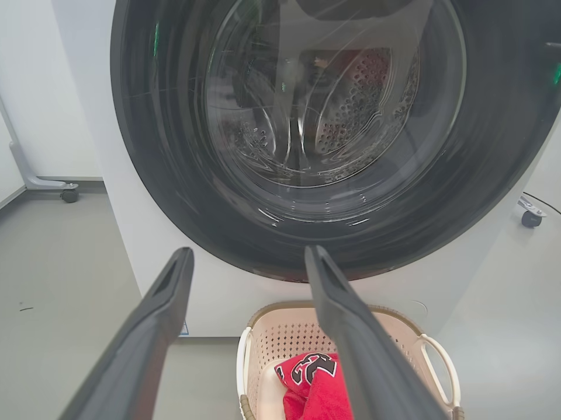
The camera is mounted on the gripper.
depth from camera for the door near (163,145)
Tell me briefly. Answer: 324 mm.
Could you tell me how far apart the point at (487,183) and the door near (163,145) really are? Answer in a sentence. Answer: They're about 386 mm apart.
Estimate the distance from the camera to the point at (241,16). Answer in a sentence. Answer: It's about 299 mm away.
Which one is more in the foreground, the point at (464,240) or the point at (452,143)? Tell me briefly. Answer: Closer: the point at (452,143)
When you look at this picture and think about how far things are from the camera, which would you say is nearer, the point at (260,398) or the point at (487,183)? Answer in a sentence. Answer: The point at (487,183) is closer.
